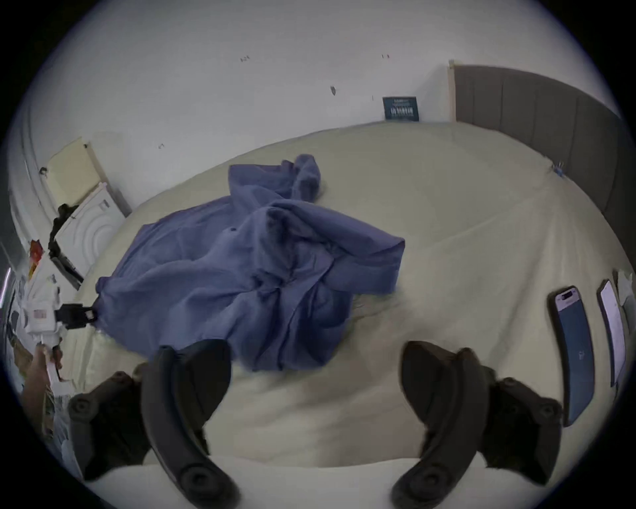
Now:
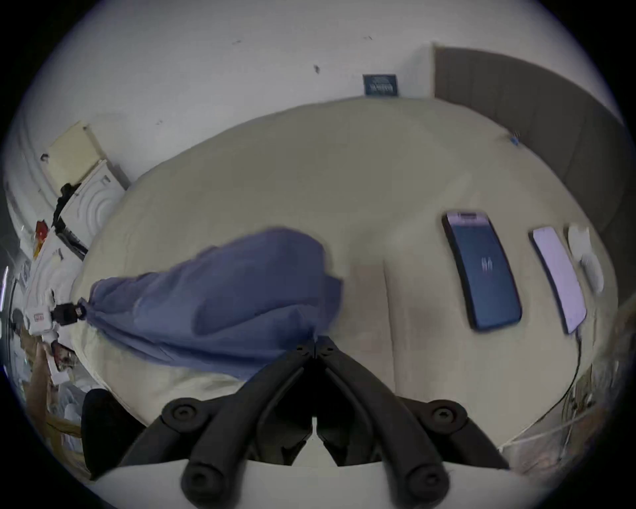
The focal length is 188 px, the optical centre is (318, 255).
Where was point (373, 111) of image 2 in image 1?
[410, 138]
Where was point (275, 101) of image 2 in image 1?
[288, 126]
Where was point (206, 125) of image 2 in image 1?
[212, 152]
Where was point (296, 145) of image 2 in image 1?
[333, 181]
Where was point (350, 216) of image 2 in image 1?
[465, 321]
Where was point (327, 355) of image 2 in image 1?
on the gripper
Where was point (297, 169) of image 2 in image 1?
hidden
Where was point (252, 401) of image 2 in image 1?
on the gripper
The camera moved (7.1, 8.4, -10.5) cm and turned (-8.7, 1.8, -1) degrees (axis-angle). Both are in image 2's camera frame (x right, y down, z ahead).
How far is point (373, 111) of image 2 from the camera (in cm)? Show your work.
In image 1: (410, 138)
Lens distortion: too large to triangulate
Depth: about 48.0 cm
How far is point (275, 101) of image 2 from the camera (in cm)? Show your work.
In image 1: (288, 126)
Lens distortion: too large to triangulate
Depth: about 75.4 cm
